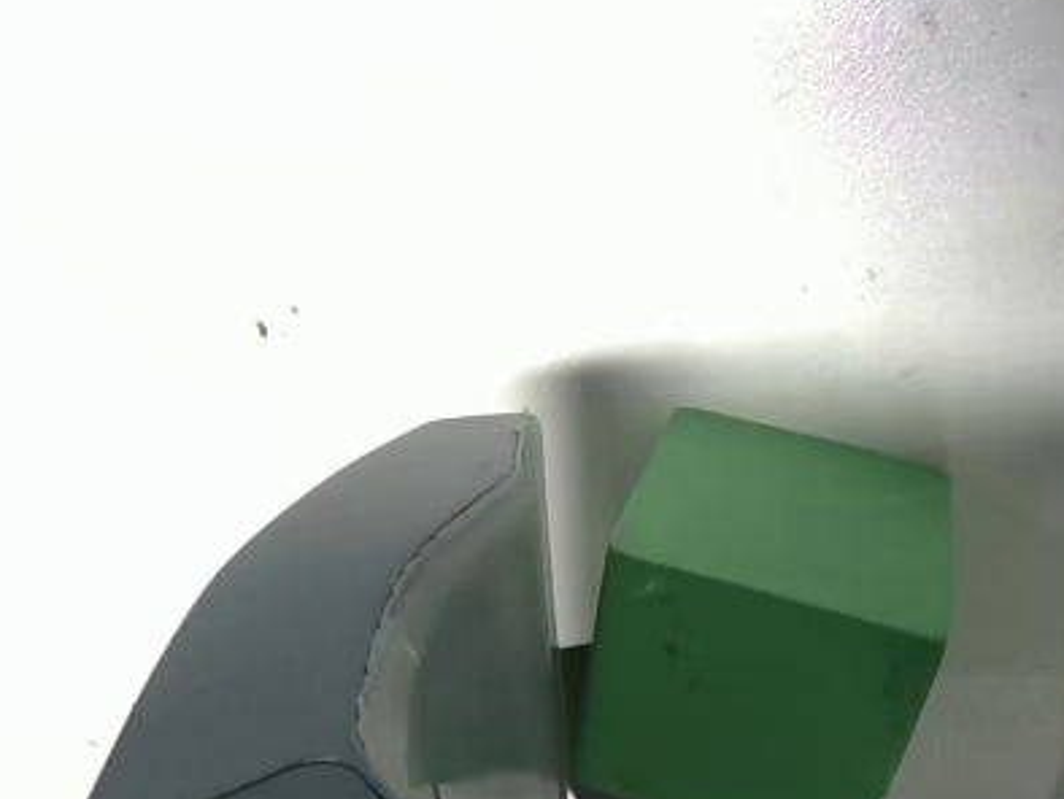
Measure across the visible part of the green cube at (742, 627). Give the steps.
Actual size ≈ 3.9 cm
Edges: (600, 594), (936, 674)
Size in the image = √((936 - 600)² + (674 - 594)²) = 345 px
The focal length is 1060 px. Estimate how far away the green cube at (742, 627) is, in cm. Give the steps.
Distance = focal length · actual size / size in the image = 1060 · 3.9 / 345 = 12.0 cm
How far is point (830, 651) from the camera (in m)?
0.120
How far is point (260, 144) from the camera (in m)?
0.155
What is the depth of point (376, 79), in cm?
14.4
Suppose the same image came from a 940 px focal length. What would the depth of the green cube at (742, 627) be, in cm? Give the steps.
Distance = focal length · actual size / size in the image = 940 · 3.9 / 345 = 10.6 cm
